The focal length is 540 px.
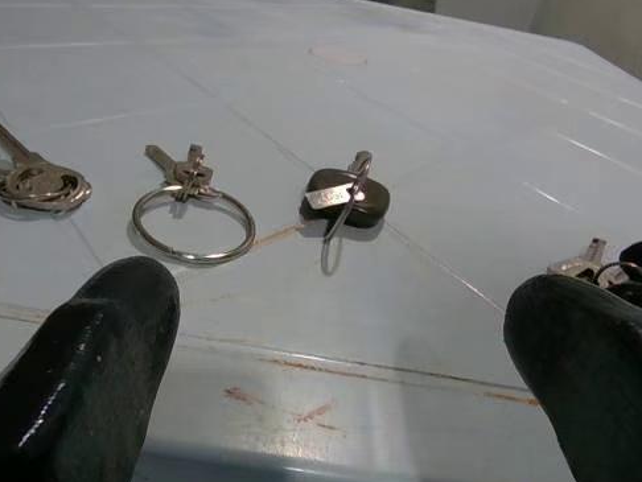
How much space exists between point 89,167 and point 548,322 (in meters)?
0.182

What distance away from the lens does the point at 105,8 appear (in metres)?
0.444

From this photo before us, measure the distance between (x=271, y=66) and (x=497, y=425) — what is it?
12.36 inches

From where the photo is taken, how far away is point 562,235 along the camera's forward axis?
0.247m

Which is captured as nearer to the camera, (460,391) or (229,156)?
(460,391)

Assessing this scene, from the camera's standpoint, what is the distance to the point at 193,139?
25.2 centimetres

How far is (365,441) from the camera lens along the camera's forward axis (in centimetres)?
12.9

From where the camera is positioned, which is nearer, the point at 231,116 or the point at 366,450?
the point at 366,450

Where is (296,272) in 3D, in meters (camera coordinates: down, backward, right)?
(0.011, -0.181, -0.008)

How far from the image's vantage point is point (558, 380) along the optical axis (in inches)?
3.44

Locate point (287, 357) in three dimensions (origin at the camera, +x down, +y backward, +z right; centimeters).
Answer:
(3.2, -14.7, -0.9)

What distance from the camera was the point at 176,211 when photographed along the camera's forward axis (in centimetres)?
19.6

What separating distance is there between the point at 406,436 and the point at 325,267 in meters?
0.070

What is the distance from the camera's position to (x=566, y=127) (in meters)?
0.412

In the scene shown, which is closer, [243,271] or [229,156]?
[243,271]

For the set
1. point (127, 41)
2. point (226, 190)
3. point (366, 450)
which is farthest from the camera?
point (127, 41)

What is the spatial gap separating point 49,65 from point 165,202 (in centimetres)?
16.5

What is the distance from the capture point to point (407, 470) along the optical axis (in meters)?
0.125

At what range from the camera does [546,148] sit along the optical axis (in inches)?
14.01

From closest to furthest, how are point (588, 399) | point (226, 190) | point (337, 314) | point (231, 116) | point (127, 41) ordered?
point (588, 399) → point (337, 314) → point (226, 190) → point (231, 116) → point (127, 41)

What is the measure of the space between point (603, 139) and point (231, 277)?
35.1cm

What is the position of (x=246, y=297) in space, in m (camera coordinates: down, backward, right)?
(0.018, -0.165, -0.023)

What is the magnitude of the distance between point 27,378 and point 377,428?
93 mm
